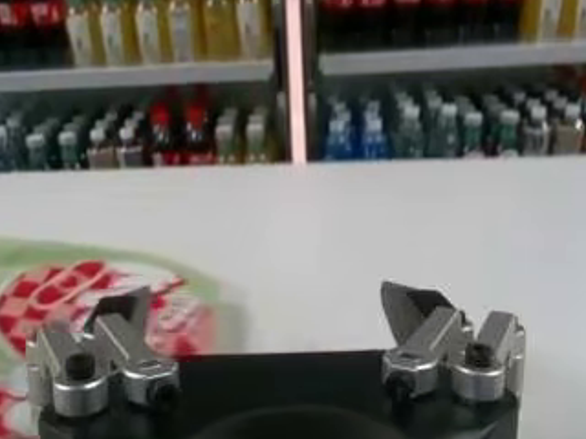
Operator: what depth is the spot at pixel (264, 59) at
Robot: 4.2 ft
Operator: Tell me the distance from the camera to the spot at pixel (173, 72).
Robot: 4.2 ft
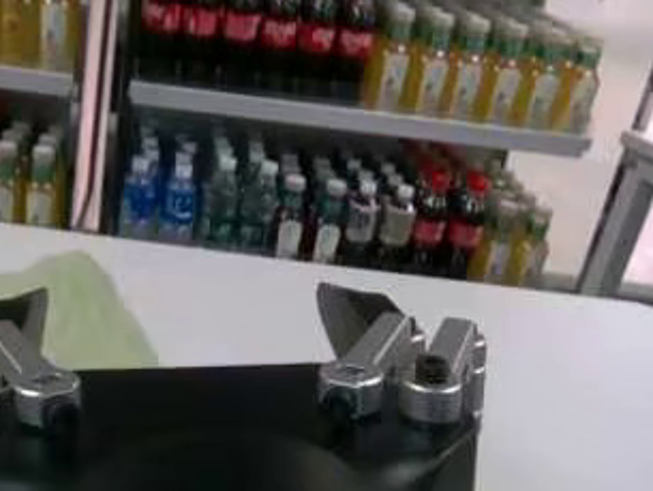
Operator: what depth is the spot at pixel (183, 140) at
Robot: 4.8 ft
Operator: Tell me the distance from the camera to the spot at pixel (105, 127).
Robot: 3.8 ft
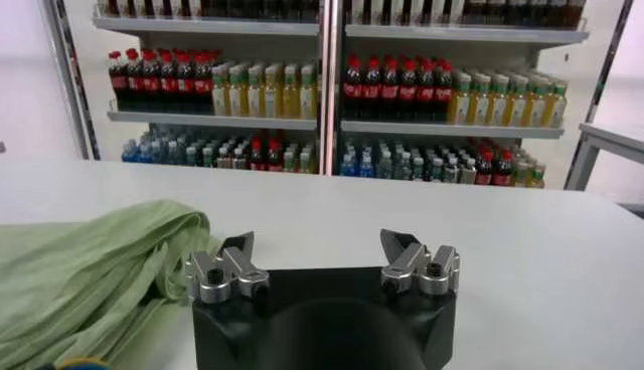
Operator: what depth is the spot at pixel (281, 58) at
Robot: 5.1 ft
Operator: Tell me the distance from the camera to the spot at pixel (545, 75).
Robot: 4.3 ft
